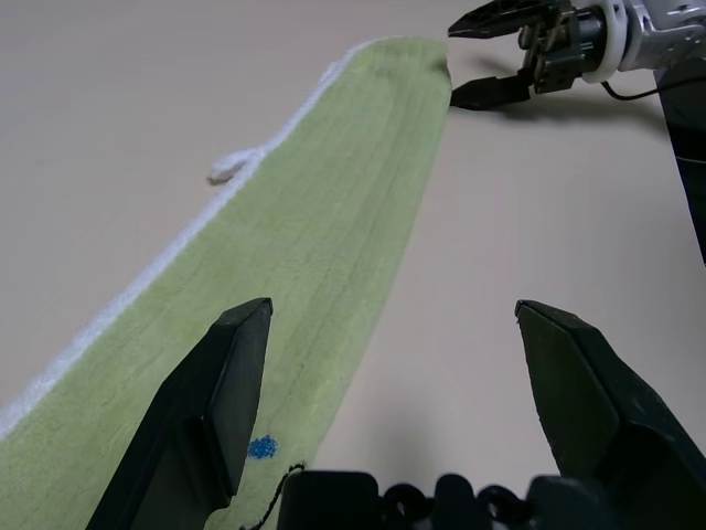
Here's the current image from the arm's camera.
Input: Estimate how far from the lens the spot at x=256, y=394 is. Answer in inches. Answer in JSON.
Output: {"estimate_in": 4.2}
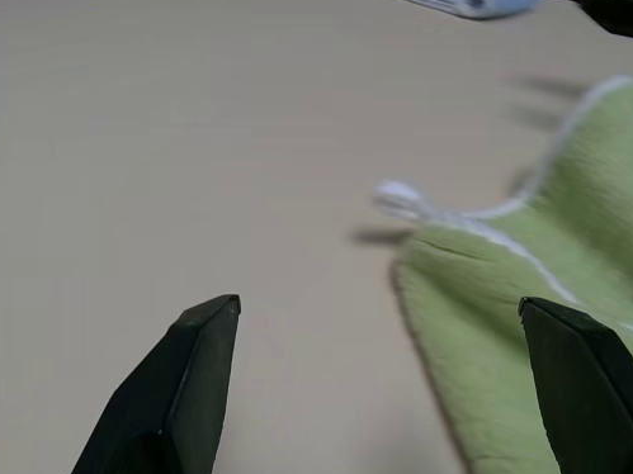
Input: Estimate how far from the lens the spot at x=594, y=189 is. Answer in inches. Answer in JSON.
Output: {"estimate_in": 10.7}
